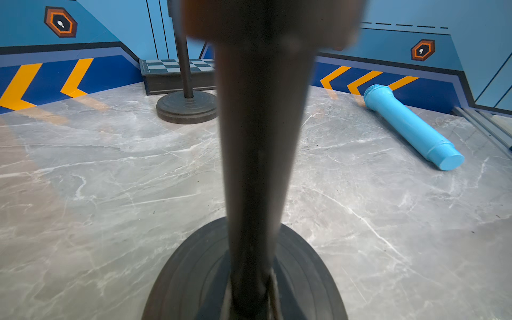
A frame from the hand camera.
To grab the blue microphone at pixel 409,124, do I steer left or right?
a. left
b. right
b. right
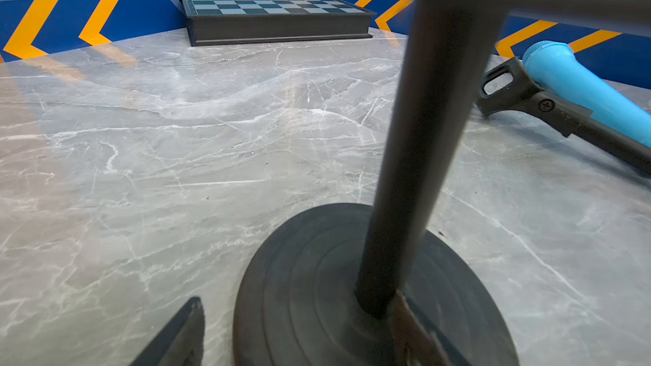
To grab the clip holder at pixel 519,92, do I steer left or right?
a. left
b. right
b. right
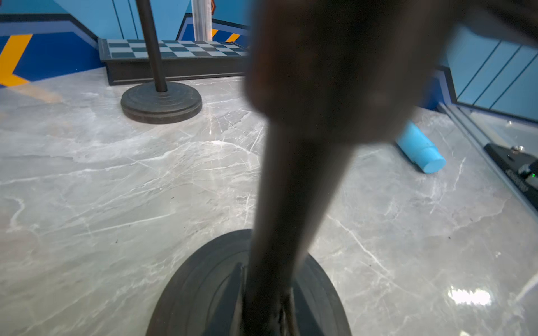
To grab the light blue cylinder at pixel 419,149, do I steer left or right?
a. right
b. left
a. right
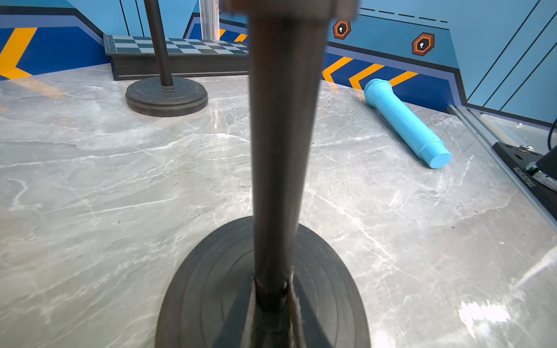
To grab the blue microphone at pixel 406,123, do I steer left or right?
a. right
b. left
a. right
